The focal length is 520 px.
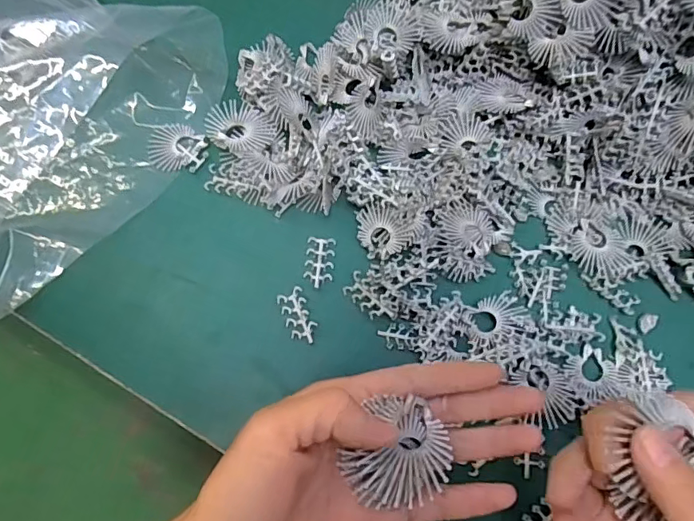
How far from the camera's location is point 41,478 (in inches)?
39.35

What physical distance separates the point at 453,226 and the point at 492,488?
19.7cm

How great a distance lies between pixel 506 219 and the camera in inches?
15.20

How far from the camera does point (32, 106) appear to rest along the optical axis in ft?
1.28

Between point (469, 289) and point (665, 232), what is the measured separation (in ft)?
0.48

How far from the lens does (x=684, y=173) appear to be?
392 millimetres

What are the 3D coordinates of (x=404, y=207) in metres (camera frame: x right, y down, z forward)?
(0.039, -0.036, 0.360)

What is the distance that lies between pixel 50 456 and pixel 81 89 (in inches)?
38.18

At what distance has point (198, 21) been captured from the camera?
1.156ft

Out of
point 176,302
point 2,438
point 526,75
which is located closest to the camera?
point 176,302

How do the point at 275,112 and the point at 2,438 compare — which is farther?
the point at 2,438

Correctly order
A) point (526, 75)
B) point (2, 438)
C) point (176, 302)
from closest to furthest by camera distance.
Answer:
point (176, 302) → point (526, 75) → point (2, 438)

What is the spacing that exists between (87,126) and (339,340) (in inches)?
10.20

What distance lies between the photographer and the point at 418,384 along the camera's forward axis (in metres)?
0.23

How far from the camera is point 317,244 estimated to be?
0.38 m

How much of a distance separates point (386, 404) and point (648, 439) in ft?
0.32

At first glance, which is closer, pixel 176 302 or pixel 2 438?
pixel 176 302

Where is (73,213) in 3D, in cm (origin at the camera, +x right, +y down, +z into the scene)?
(-20.8, -3.6, 38.6)

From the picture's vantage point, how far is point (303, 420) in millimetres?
193

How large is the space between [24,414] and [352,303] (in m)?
0.95

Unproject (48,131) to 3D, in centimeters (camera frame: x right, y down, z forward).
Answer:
(-23.1, -10.0, 39.1)

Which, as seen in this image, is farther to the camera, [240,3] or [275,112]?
[240,3]

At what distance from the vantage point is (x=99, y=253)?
0.36 metres
